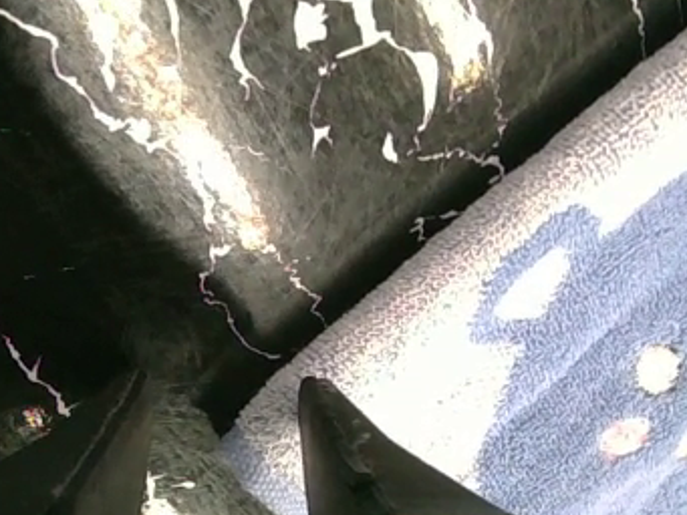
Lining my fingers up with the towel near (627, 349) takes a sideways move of 9.9 centimeters right.
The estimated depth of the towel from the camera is 19.2 centimeters.
